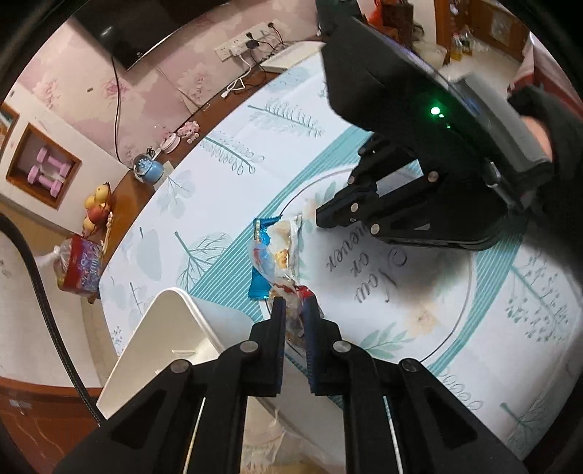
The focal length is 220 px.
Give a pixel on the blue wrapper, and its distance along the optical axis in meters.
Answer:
[261,280], 0.212 meters

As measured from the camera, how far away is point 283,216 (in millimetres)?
225

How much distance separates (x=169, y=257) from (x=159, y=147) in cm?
100.2

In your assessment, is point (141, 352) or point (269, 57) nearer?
point (141, 352)

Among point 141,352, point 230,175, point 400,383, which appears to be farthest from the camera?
point 230,175

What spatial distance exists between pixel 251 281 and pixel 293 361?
3.38 inches

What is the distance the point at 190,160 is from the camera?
1.037 feet

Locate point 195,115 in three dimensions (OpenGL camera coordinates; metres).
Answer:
(-0.485, 0.673, -0.940)

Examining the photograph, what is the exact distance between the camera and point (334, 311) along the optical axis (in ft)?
0.595

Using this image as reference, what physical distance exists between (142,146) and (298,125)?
105.2cm

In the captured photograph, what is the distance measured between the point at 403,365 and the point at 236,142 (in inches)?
12.52

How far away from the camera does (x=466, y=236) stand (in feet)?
0.286

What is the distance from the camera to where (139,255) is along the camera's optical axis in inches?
11.53

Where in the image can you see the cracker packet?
(282, 237)

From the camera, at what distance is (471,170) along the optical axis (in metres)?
0.061

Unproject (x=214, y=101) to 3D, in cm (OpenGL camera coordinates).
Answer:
(-38.7, 73.8, -92.7)

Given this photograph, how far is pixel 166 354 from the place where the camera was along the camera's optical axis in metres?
0.171

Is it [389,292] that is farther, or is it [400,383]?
[389,292]

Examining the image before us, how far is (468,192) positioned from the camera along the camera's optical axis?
0.292 feet

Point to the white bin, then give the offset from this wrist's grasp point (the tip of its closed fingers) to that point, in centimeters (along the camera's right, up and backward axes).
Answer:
(164, 328), offset (-10.0, -3.0, -2.0)
